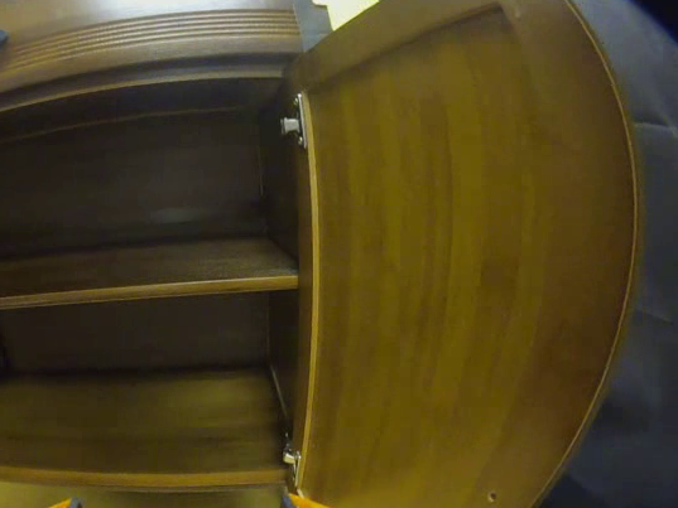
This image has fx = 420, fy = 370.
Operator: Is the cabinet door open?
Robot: Yes, the cabinet door is open.
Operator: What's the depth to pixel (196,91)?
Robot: roughly 380 millimetres
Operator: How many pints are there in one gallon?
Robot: Eight pints
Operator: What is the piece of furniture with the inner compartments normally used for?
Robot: It is normally used for storing things.
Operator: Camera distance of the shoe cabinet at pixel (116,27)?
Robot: roughly 268 millimetres
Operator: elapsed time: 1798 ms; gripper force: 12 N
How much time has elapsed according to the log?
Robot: The elapsed time is 1798 ms.
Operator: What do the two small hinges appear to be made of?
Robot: Silver-coloured metal
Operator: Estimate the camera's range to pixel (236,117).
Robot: roughly 624 millimetres
